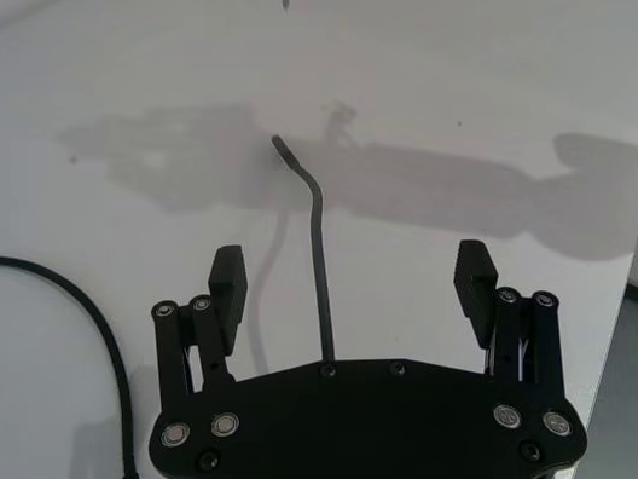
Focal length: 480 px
From this vantage point, how far off is the spot at (279,278) in cm? 27.5 centimeters.
I'd like to know which is nearer the camera: the spot at (602,353) or the spot at (257,53). The spot at (602,353).
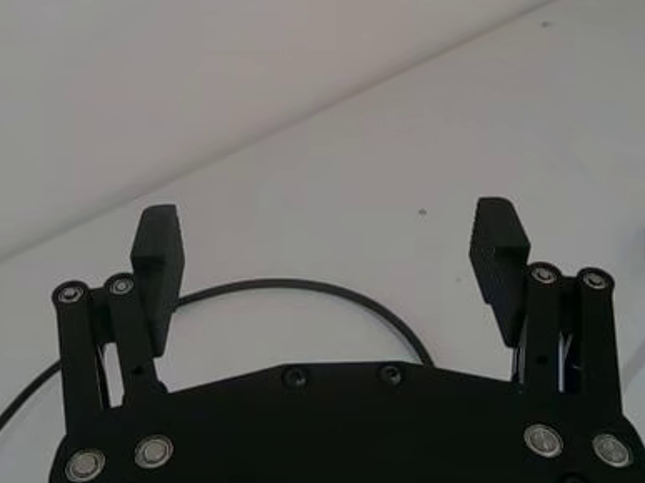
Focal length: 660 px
From this vantage point, how far off is the spot at (137,372) in cm? 13.2 centimeters.
I'd like to know which is nearer the camera: the spot at (367,275) or the spot at (242,100). The spot at (367,275).
